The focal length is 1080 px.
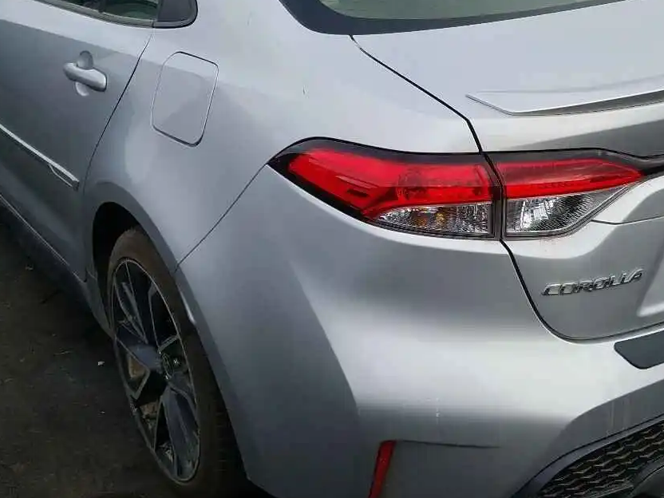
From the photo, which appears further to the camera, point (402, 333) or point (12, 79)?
point (12, 79)

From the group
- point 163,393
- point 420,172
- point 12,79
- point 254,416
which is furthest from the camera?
point 12,79

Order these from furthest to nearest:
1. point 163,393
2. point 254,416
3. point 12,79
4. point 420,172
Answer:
point 12,79, point 163,393, point 254,416, point 420,172

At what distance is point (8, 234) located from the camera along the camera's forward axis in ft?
15.2

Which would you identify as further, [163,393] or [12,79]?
[12,79]

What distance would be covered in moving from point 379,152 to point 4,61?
6.39 feet

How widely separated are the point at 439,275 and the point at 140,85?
1022 millimetres

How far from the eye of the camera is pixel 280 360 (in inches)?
85.7

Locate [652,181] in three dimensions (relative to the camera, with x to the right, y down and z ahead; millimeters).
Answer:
(591, -124, 1956)

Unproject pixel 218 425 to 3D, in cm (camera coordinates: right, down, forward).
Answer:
(-26, 40, 254)

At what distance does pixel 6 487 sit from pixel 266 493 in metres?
0.78

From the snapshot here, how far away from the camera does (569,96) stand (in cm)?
194

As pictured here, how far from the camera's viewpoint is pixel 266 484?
239cm

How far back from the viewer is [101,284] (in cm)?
309

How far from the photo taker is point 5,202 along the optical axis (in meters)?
3.87

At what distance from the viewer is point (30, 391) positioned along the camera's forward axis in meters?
3.49

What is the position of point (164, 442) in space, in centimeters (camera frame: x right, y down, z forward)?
(-44, 50, 292)

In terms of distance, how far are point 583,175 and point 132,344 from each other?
1.49 metres

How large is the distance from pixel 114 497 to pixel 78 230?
737mm

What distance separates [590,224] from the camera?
1.94 m

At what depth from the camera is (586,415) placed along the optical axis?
6.45 ft

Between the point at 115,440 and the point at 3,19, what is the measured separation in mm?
1378

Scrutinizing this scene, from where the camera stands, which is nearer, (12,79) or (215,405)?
(215,405)
